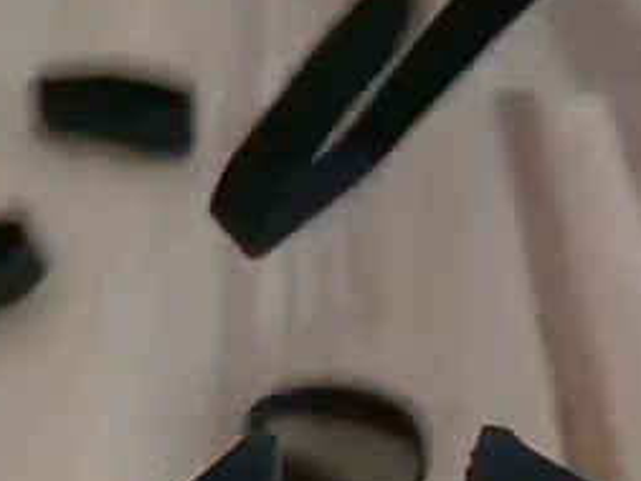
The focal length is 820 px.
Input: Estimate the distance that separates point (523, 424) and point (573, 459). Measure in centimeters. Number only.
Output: 1.7
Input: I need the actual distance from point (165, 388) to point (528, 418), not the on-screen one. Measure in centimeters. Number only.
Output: 10.5
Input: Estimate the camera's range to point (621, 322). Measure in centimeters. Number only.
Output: 25.9
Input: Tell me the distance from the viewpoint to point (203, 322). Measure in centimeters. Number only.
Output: 25.0
